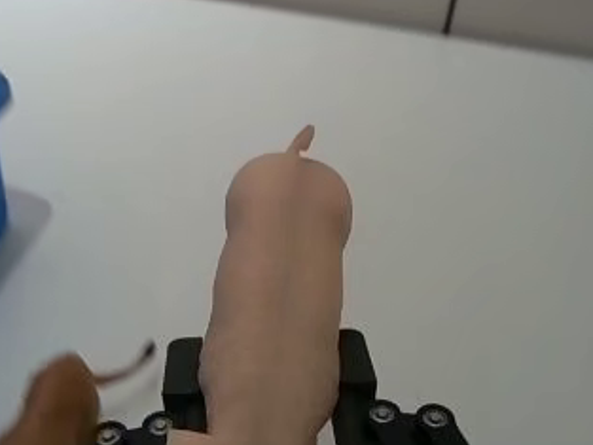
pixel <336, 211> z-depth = 17 cm
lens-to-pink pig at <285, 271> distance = 16 cm
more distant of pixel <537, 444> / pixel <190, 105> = pixel <190, 105>
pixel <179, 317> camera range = 30 cm
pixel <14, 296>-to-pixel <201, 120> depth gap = 10 cm
